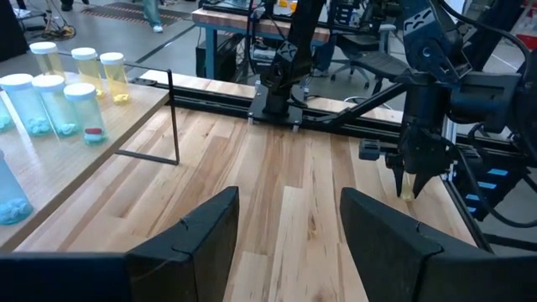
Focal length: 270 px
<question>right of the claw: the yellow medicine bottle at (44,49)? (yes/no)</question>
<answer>No</answer>
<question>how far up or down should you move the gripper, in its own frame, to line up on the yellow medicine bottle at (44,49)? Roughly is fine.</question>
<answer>6 centimetres up</answer>
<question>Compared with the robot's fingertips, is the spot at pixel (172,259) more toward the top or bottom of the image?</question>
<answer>Bottom</answer>
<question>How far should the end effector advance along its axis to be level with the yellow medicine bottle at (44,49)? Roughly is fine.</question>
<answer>26 centimetres</answer>
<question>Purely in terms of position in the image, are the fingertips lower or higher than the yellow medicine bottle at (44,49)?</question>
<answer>Lower</answer>
